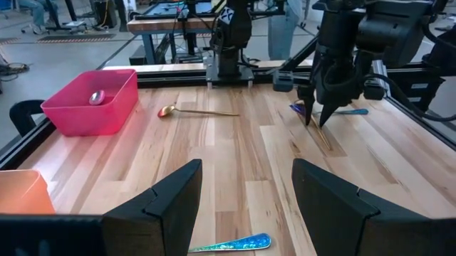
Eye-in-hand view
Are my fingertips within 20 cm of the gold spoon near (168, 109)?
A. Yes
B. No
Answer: B.
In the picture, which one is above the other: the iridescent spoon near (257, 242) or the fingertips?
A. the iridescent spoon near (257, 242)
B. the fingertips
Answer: B.
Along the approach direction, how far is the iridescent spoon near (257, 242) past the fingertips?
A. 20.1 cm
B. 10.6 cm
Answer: B.
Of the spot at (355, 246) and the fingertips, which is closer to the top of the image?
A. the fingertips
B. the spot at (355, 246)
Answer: A.
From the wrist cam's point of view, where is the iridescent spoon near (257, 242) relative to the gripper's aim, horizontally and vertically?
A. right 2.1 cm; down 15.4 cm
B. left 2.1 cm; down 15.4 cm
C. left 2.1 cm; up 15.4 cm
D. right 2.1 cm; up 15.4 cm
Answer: A.
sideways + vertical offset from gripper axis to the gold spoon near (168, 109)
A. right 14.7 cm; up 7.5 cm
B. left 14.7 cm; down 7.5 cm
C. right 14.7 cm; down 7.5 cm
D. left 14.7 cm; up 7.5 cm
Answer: B.
